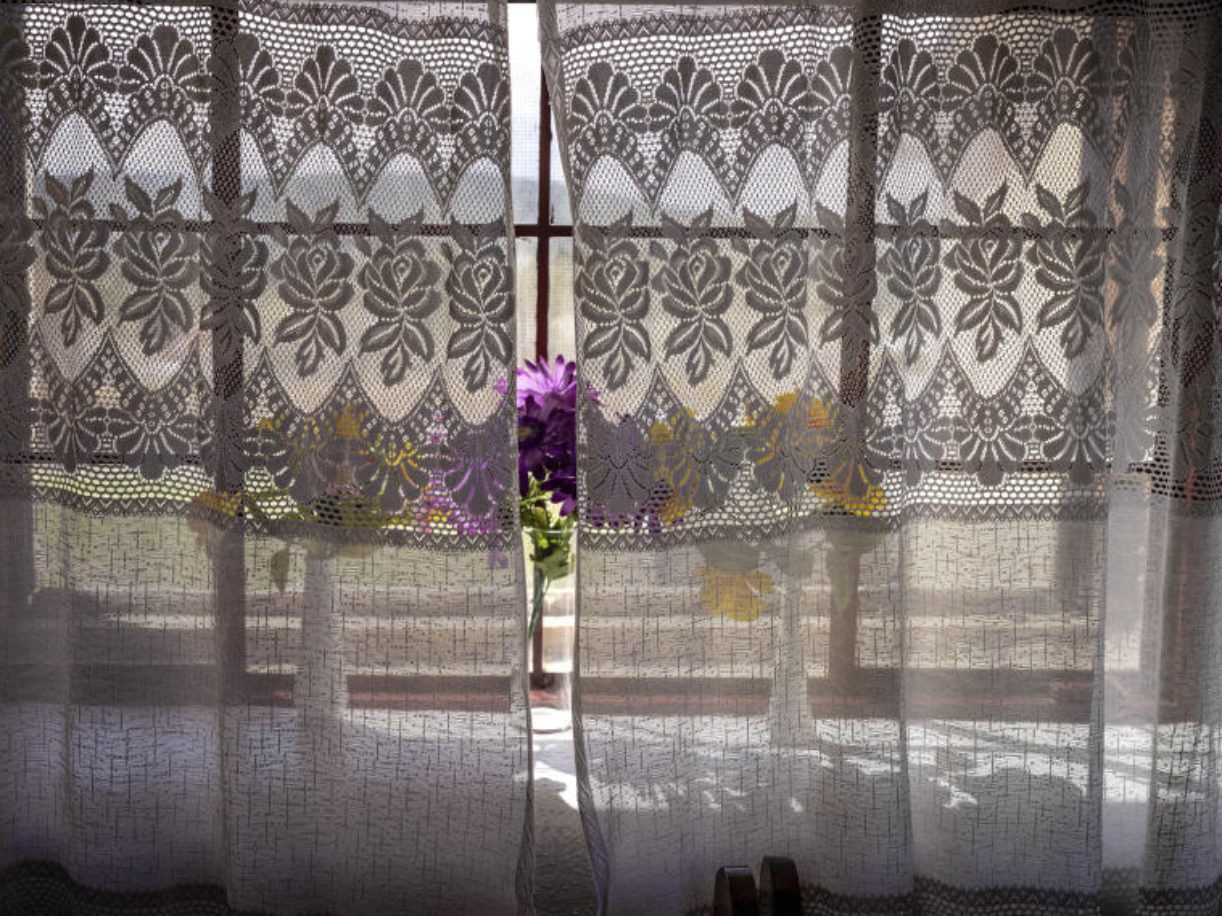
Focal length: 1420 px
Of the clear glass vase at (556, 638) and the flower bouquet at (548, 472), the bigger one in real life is the flower bouquet.
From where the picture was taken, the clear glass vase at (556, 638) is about 1.60 m away.
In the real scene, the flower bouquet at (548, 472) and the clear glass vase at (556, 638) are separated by 0.24 m, point to point.
